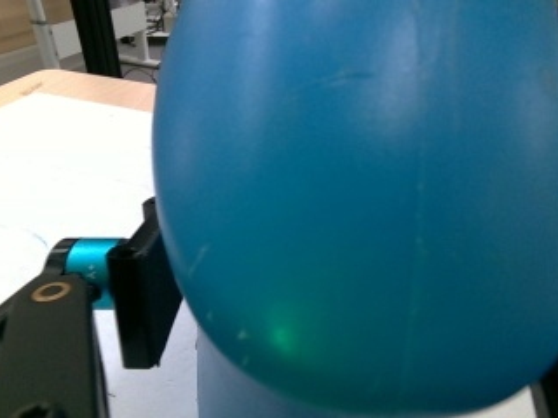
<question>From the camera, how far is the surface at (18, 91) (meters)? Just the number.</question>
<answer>0.44</answer>
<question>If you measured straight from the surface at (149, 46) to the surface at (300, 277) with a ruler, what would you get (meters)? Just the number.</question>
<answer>2.22</answer>
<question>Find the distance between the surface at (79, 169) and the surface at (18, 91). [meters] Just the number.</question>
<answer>0.23</answer>
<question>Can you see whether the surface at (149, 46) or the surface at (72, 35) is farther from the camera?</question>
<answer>surface at (149, 46)</answer>
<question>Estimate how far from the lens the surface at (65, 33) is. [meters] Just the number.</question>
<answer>1.49</answer>
